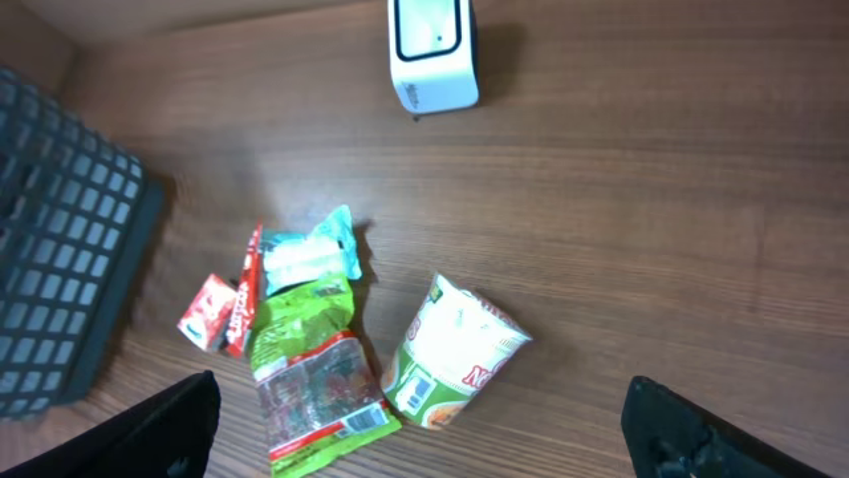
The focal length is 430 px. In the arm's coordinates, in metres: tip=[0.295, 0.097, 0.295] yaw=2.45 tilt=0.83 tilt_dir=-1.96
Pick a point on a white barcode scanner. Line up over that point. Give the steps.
White barcode scanner: pixel (431, 24)
Where the gripper would land: (531, 396)
Error right in the picture: about -0.066 m
Error up in the picture: about 0.359 m
Picture right, in the arm's axes = (cos(yaw), sin(yaw)) = (cos(2.45), sin(2.45)) = (-0.770, 0.638)
Picture up, in the arm's axes = (-sin(yaw), cos(yaw)) = (-0.638, -0.770)
Move = error right * picture right + error up * picture up = -0.066 * (-0.770, 0.638) + 0.359 * (-0.638, -0.770) = (-0.178, -0.319) m
Goal = tip + move = (0.295, 0.097) + (-0.178, -0.319) = (0.117, -0.222) m
Length of the move = sqrt((-0.178)^2 + (-0.319)^2) = 0.365 m
Lined up before moving (within 0.02 m)? 0.365 >= 0.02, so no
